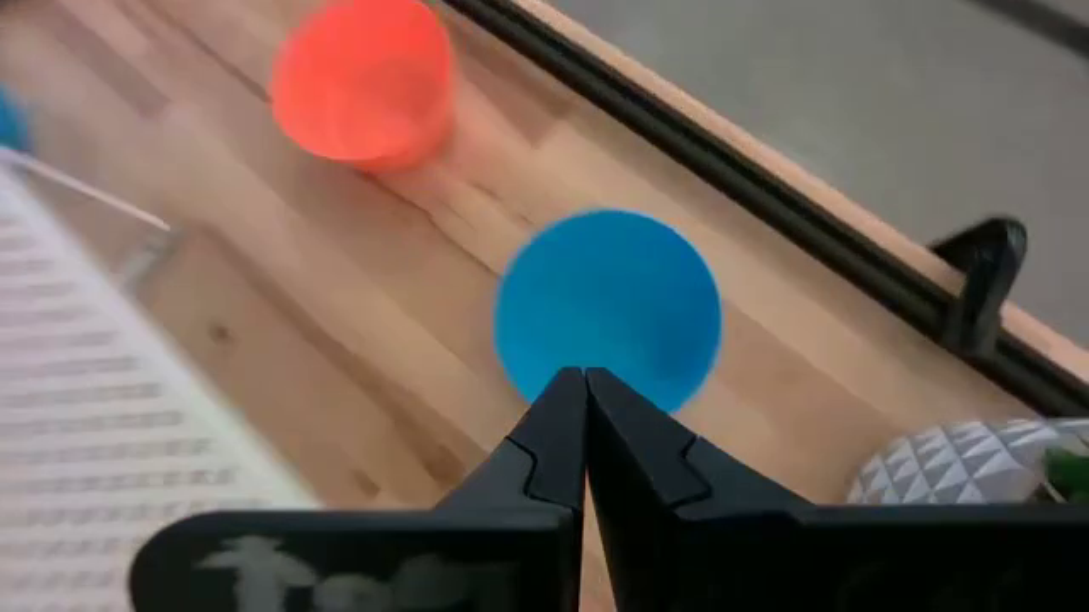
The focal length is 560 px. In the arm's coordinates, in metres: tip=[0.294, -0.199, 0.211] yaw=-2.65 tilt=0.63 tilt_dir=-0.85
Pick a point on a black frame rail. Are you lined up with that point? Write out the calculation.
Black frame rail: at (924, 305)
Going straight down, the gripper lands at: (624, 428)
Error right in the picture ≈ 0.166 m
Error up in the picture ≈ 0.065 m
Picture right, in the arm's axes = (cos(yaw), sin(yaw)) = (cos(-2.65), sin(-2.65)) = (-0.882, -0.472)
Picture up, in the arm's axes = (-sin(yaw), cos(yaw)) = (0.472, -0.882)
Move = error right × picture right + error up × picture up = 0.166 × (-0.882, -0.472) + 0.065 × (0.472, -0.882) = (-0.116, -0.136) m
New position = tip + move = (0.294, -0.199) + (-0.116, -0.136) = (0.178, -0.335) m
Length of the move = √((-0.116)² + (-0.136)²) = 0.179 m
Lined up (within 0.02 m)? 0.179 ≥ 0.02, so no
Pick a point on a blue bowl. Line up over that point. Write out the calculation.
Blue bowl: at (610, 306)
Going straight down, the gripper lands at: (624, 428)
Error right in the picture ≈ -0.006 m
Error up in the picture ≈ 0.071 m
Picture right, in the arm's axes = (cos(yaw), sin(yaw)) = (cos(-2.65), sin(-2.65)) = (-0.882, -0.472)
Picture up, in the arm's axes = (-sin(yaw), cos(yaw)) = (0.472, -0.882)
Move = error right × picture right + error up × picture up = -0.006 × (-0.882, -0.472) + 0.071 × (0.472, -0.882) = (0.039, -0.060) m
New position = tip + move = (0.294, -0.199) + (0.039, -0.060) = (0.333, -0.259) m
Length of the move = √(0.039² + (-0.060)²) = 0.072 m
Lined up before the move (within 0.02 m)? 0.072 ≥ 0.02, so no
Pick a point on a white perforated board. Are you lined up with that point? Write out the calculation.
White perforated board: at (130, 453)
Going straight down, the gripper lands at: (624, 428)
Error right in the picture ≈ -0.185 m
Error up in the picture ≈ -0.013 m
Picture right, in the arm's axes = (cos(yaw), sin(yaw)) = (cos(-2.65), sin(-2.65)) = (-0.882, -0.472)
Picture up, in the arm's axes = (-sin(yaw), cos(yaw)) = (0.472, -0.882)
Move = error right × picture right + error up × picture up = -0.185 × (-0.882, -0.472) + (-0.013) × (0.472, -0.882) = (0.157, 0.099) m
New position = tip + move = (0.294, -0.199) + (0.157, 0.099) = (0.451, -0.100) m
Length of the move = √(0.157² + 0.099²) = 0.186 m
Lined up (within 0.02 m)? 0.186 ≥ 0.02, so no
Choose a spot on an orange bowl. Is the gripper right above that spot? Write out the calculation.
Orange bowl: at (364, 67)
Going straight down, the gripper lands at: (624, 428)
Error right in the picture ≈ -0.171 m
Error up in the picture ≈ 0.246 m
Picture right, in the arm's axes = (cos(yaw), sin(yaw)) = (cos(-2.65), sin(-2.65)) = (-0.882, -0.472)
Picture up, in the arm's axes = (-sin(yaw), cos(yaw)) = (0.472, -0.882)
Move = error right × picture right + error up × picture up = -0.171 × (-0.882, -0.472) + 0.246 × (0.472, -0.882) = (0.267, -0.136) m
New position = tip + move = (0.294, -0.199) + (0.267, -0.136) = (0.561, -0.335) m
Length of the move = √(0.267² + (-0.136)²) = 0.300 m
Lined up (within 0.02 m)? 0.300 ≥ 0.02, so no
